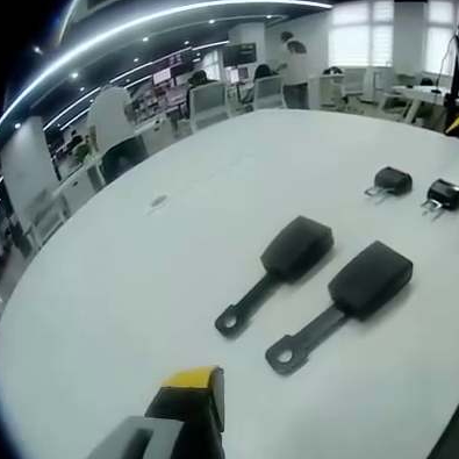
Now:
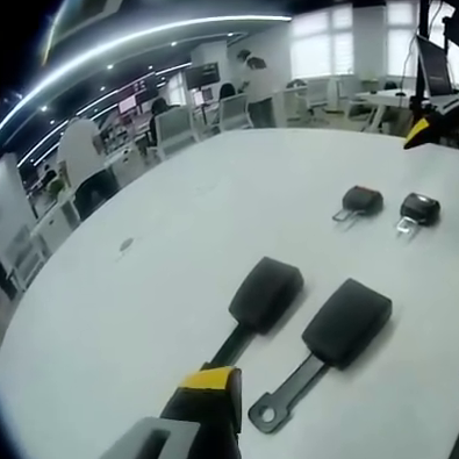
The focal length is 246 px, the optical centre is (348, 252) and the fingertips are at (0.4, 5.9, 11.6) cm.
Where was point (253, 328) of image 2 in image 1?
[282, 277]
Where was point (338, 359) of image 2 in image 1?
[359, 311]
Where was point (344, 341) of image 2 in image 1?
[366, 295]
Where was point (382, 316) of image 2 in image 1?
[404, 276]
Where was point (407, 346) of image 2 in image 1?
[424, 308]
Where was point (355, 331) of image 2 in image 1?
[377, 287]
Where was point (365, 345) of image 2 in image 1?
[385, 301]
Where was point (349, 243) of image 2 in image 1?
[378, 215]
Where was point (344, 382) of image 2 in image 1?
[362, 333]
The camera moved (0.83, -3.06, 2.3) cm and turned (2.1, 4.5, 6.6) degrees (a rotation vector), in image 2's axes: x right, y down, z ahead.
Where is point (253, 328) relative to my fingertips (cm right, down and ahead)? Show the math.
In image 1: (282, 277)
Lens distortion: too large to triangulate
Depth by eye ≈ 21.4 cm
Right of the camera ≈ -9.0 cm
Down from the camera ≈ 7.2 cm
Offset = (right, down, depth) - fingertips = (-9.0, 7.2, 21.4) - (0.4, 5.9, 11.6) = (-9.4, 1.3, 9.8) cm
Would closing now pinch that exact spot? no
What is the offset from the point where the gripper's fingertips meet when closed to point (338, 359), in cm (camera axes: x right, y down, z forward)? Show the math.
In image 1: (359, 311)
Lens distortion: too large to triangulate
Depth by eye ≈ 18.6 cm
Right of the camera ≈ -0.8 cm
Down from the camera ≈ 8.7 cm
Offset = (right, down, depth) - fingertips = (-0.8, 8.7, 18.6) - (0.4, 5.9, 11.6) = (-1.2, 2.8, 7.0) cm
Would closing now pinch that exact spot? no
